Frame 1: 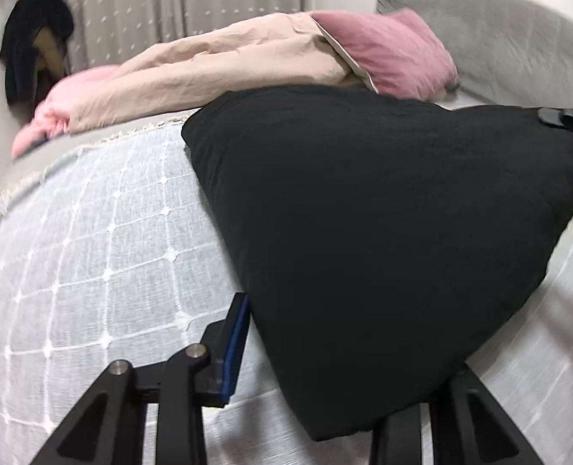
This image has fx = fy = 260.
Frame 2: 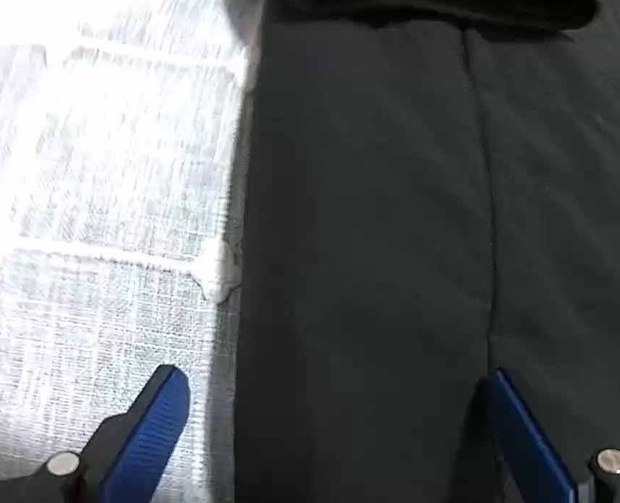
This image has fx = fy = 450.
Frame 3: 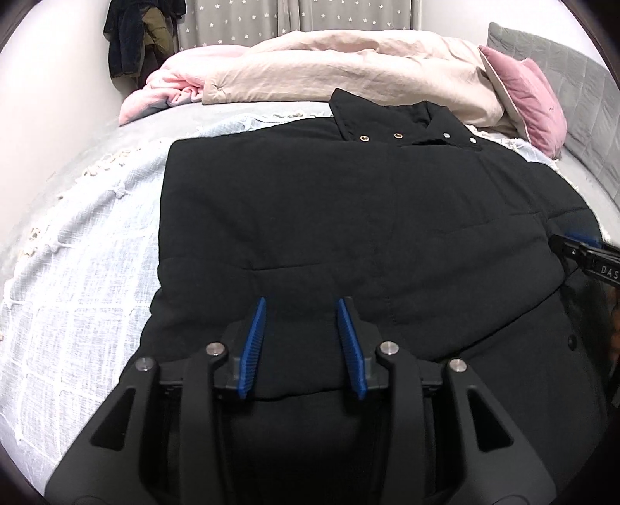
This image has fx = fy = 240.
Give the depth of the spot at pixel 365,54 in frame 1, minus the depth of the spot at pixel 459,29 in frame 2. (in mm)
396 mm.
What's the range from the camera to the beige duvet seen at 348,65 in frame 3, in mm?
430 mm.
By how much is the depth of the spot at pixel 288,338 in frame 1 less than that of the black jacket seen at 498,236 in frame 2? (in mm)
41 mm.
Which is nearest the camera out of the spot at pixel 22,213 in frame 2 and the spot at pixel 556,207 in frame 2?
The spot at pixel 22,213 in frame 2.
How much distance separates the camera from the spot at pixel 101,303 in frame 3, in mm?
127 mm.
